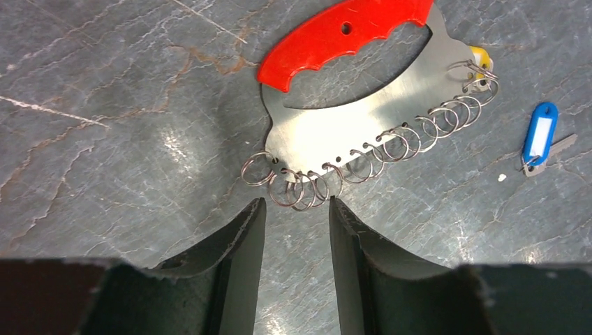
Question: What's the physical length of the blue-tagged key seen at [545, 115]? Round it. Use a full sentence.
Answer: The longest measurement of the blue-tagged key seen at [545, 115] is around 5 centimetres.

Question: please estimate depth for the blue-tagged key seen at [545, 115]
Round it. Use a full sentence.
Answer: The distance from the camera to the blue-tagged key seen at [545, 115] comes out to 23 centimetres.

